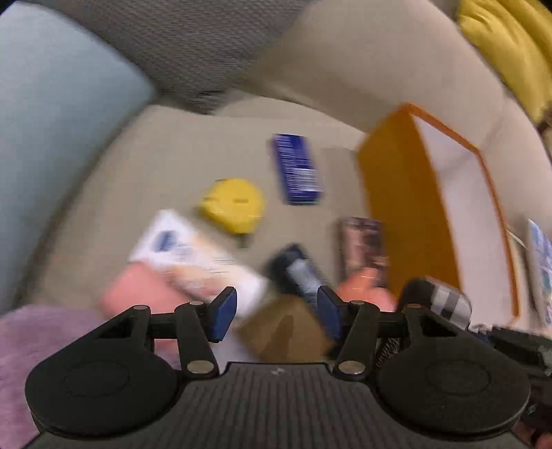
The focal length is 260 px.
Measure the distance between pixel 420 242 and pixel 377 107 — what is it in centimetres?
24.7

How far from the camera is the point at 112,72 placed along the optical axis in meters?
0.180

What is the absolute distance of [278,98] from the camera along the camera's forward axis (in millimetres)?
346

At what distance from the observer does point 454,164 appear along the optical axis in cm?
35.5

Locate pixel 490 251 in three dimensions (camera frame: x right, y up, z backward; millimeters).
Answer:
(328, -33, -298)

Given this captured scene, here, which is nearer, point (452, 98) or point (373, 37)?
point (373, 37)

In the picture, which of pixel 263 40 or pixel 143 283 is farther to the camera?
pixel 263 40

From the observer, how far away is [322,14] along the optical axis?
25.4 cm

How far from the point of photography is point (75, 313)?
160mm

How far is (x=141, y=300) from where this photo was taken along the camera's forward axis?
14.5cm

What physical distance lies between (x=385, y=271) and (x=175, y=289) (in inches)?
8.37

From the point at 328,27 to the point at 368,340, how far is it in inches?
14.75

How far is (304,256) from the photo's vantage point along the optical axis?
8.61 inches

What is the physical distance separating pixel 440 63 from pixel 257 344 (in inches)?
18.86

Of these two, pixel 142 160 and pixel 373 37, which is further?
pixel 373 37

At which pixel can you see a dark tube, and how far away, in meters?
(297, 271), 0.212 meters

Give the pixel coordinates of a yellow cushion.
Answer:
(511,48)

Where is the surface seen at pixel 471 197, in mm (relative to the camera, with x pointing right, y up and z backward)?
(320, 54, -336)

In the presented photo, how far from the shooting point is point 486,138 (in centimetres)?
39.0
